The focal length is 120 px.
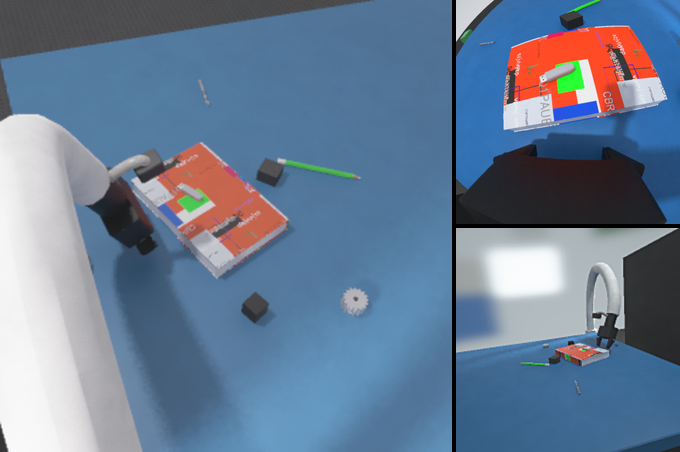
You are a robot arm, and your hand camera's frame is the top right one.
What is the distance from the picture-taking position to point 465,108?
0.202 m

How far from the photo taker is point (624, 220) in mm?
29

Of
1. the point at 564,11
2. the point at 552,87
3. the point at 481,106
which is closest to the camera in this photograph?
the point at 552,87

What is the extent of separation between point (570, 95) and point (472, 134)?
0.204 metres

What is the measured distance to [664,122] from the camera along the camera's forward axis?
134 millimetres

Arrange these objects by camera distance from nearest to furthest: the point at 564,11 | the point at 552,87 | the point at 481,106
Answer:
the point at 552,87, the point at 481,106, the point at 564,11

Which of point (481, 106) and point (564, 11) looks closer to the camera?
point (481, 106)

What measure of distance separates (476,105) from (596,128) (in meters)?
0.231

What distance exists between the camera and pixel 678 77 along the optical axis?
145mm

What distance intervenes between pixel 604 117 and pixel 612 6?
1.007 feet

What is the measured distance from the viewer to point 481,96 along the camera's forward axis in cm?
19.9

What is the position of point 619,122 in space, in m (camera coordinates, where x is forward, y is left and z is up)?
(0.146, -0.068, -0.014)

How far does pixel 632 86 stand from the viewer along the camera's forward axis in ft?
0.423

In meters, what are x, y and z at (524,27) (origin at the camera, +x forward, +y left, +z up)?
(0.235, 0.112, 0.207)

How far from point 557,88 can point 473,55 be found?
0.320 m

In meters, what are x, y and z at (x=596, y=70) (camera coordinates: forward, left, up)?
(0.142, -0.035, 0.053)

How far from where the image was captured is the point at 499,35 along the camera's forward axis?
0.815ft

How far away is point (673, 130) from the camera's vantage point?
0.419 feet

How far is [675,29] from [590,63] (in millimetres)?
309

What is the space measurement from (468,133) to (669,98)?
1.216ft

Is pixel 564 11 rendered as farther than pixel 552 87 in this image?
Yes

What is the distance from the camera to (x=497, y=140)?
169 millimetres
